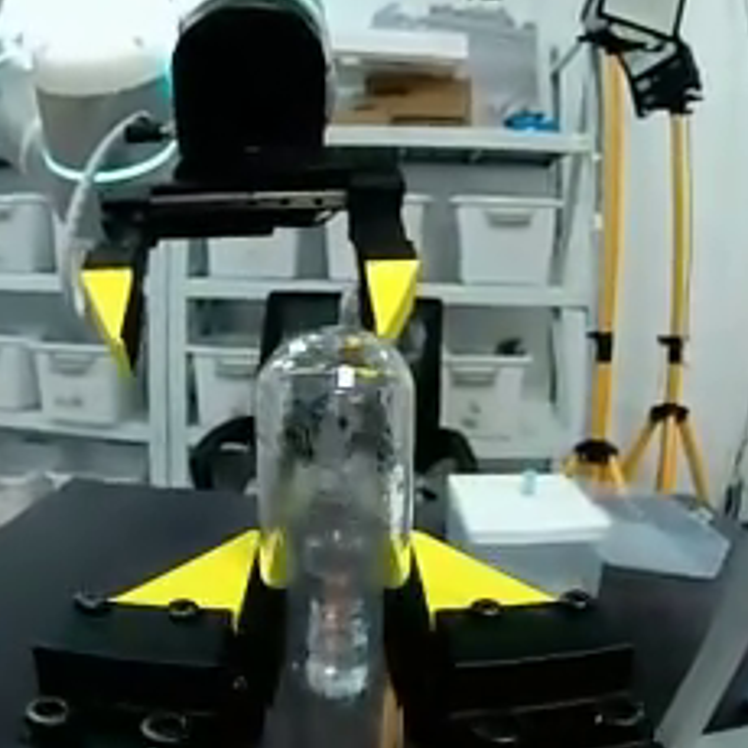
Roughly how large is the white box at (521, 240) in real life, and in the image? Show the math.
True span ≈ 25.7 cm
Edge pixels: (461, 237), (555, 242)
Span in the image = √((555 − 461)² + (242 − 237)²) = 94 px
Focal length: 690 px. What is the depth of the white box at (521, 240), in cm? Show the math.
Distance = focal length × true span ÷ span in the image = 690 × 25.7 ÷ 94 = 188.6 cm
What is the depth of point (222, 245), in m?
1.844
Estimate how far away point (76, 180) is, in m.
0.439
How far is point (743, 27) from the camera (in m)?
2.179
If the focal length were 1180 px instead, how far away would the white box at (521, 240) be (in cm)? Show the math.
Distance = focal length × true span ÷ span in the image = 1180 × 25.7 ÷ 94 = 322.6 cm
